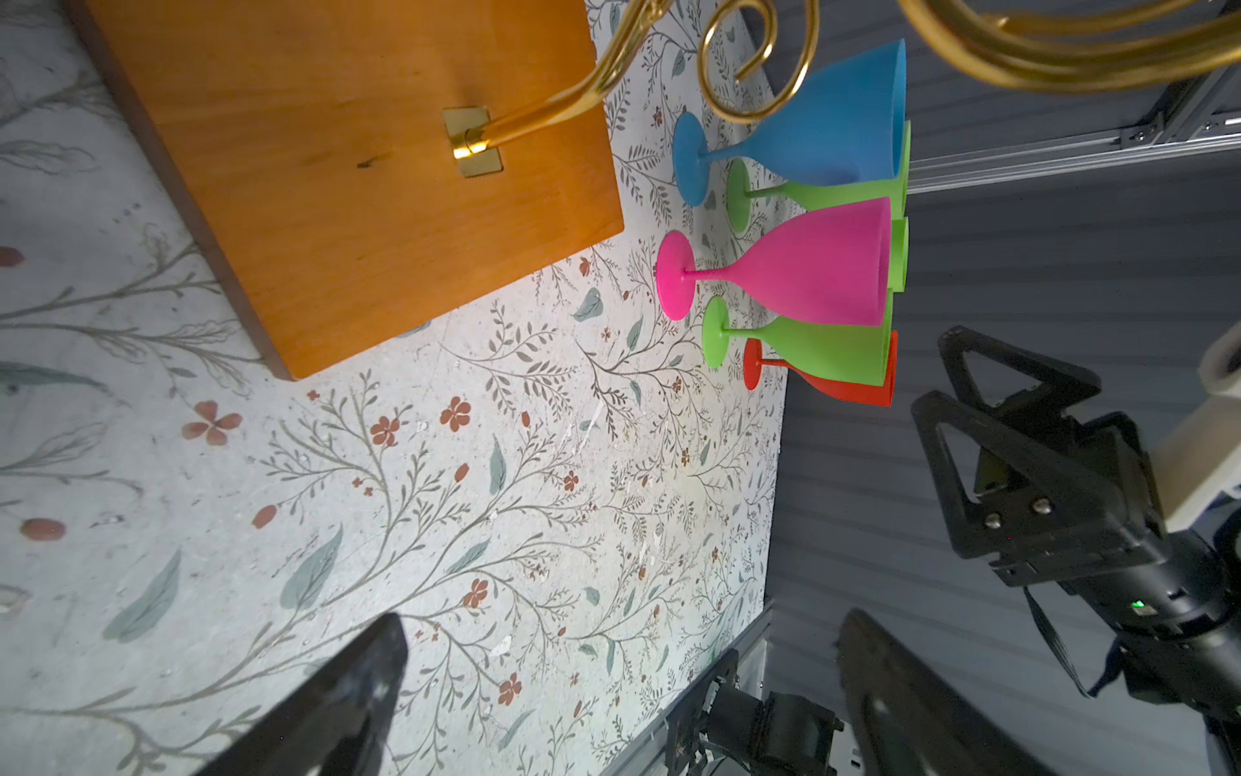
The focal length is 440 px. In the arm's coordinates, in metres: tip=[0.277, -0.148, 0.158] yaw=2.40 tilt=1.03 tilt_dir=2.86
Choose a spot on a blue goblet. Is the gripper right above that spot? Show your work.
Blue goblet: at (834, 141)
Going straight down, the gripper lands at: (326, 506)
Error right in the image ≈ 0.278 m
Error up in the image ≈ 0.198 m
Image right, in the arm's axes = (cos(yaw), sin(yaw)) = (cos(2.40), sin(2.40)) = (-0.737, 0.675)
Image up, in the arm's axes = (-sin(yaw), cos(yaw)) = (-0.675, -0.737)
Move = error right × image right + error up × image up = 0.278 × (-0.737, 0.675) + 0.198 × (-0.675, -0.737) = (-0.339, 0.042) m
Goal = tip + move = (0.277, -0.148) + (-0.339, 0.042) = (-0.062, -0.106) m
Distance to move = √((-0.339)² + 0.042²) = 0.342 m
Lined up (within 0.02 m)? 0.342 ≥ 0.02, so no
